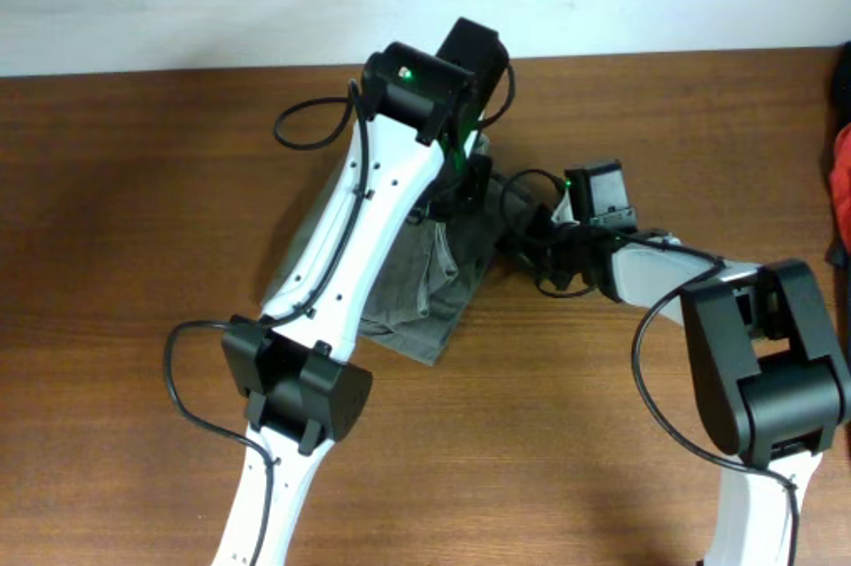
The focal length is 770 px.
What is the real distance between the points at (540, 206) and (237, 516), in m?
0.48
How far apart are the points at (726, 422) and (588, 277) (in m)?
0.27
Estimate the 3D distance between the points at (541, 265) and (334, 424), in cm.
40.9
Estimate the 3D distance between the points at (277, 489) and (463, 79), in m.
0.36
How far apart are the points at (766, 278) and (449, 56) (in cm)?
30.6
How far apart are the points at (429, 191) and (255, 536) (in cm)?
33.4
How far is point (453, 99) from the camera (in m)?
0.55
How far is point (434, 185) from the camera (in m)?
0.69
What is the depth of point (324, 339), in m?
0.54
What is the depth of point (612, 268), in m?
0.75
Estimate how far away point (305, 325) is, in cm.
54.0
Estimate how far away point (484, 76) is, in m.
0.65
